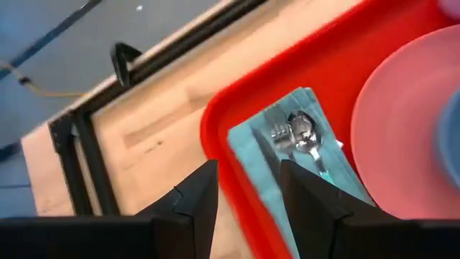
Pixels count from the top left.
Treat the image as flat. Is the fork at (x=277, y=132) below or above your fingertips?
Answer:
above
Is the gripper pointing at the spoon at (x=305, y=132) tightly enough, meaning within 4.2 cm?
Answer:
no
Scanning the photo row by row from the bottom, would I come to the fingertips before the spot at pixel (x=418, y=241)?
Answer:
no
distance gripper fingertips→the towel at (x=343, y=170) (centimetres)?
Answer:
21.7
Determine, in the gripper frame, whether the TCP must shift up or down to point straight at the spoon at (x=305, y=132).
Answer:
down
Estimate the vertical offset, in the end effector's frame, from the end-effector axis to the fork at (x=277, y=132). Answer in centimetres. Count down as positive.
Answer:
5.3
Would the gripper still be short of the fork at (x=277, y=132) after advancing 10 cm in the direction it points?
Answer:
yes
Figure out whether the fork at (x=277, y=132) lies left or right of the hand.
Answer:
right
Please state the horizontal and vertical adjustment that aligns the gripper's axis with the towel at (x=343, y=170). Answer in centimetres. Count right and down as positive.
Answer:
(12.6, 8.7)
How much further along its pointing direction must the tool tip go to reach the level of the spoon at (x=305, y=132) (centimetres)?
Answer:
18.9
